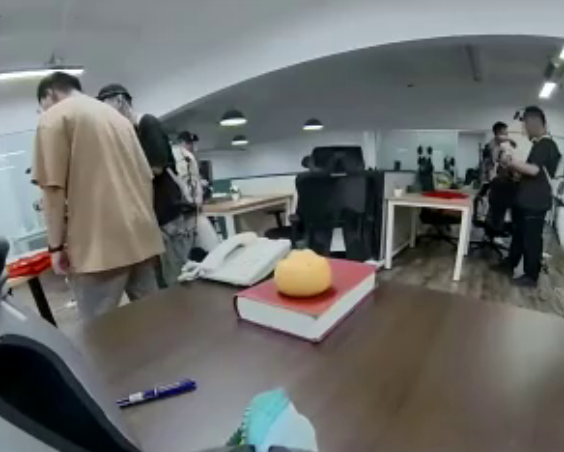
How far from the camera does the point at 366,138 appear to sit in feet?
18.645

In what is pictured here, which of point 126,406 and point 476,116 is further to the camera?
point 476,116

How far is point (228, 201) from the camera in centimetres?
300.3

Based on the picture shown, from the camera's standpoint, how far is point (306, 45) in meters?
2.947

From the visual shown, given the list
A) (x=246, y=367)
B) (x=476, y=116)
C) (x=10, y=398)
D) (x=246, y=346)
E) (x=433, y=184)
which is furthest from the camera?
(x=476, y=116)

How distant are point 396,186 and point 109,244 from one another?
9.272 ft

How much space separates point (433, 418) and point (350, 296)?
0.872 feet

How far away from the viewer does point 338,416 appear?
258 mm

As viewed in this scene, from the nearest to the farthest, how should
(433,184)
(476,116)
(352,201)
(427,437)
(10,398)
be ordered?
1. (10,398)
2. (427,437)
3. (352,201)
4. (433,184)
5. (476,116)

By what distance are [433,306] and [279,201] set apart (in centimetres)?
261.8

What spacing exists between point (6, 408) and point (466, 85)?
21.711 ft

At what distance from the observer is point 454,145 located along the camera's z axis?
530.6cm

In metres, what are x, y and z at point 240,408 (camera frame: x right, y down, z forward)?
(-0.046, 0.200, 0.276)

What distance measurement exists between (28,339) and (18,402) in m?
0.037

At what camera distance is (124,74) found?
469.5 cm

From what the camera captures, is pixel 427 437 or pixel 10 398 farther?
pixel 427 437

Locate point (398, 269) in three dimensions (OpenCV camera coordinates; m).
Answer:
(1.234, 0.416, 2.953)

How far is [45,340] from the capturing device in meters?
0.112

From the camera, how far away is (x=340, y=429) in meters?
0.238

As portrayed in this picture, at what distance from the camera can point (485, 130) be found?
4960mm

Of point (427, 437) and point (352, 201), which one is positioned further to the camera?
point (352, 201)

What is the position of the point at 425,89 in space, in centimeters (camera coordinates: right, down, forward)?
(267.0, -267.5, 530.1)

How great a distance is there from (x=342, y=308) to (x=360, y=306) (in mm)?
72
